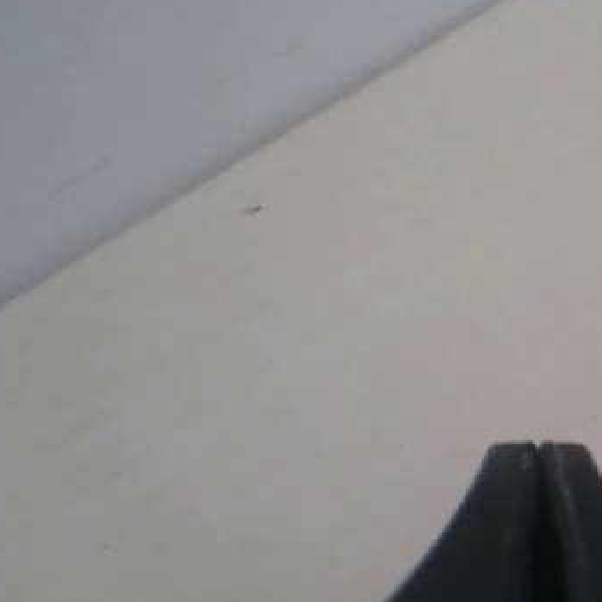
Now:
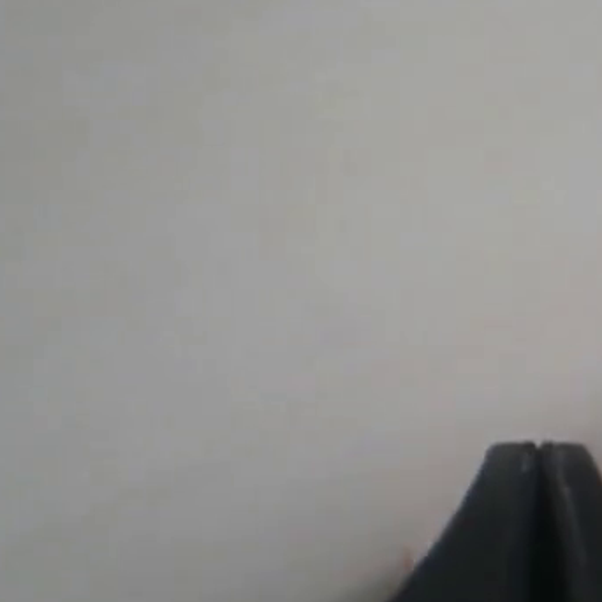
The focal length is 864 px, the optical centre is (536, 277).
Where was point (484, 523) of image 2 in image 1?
on the gripper
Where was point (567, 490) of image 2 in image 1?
on the gripper
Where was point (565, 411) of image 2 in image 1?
out of view
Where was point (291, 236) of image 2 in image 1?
out of view
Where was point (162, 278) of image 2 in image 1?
out of view
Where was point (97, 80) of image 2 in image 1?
out of view
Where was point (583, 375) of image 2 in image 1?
out of view
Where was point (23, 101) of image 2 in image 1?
out of view
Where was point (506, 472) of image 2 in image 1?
on the gripper
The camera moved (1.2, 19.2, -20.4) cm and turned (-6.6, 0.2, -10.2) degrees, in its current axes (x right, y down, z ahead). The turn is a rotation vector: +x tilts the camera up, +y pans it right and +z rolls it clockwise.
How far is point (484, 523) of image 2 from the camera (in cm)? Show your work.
In image 1: it moves with the camera, so can't triangulate
Estimated depth ~ 9.2 cm
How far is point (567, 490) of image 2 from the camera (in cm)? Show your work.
In image 1: it moves with the camera, so can't triangulate
Estimated depth ~ 10.0 cm
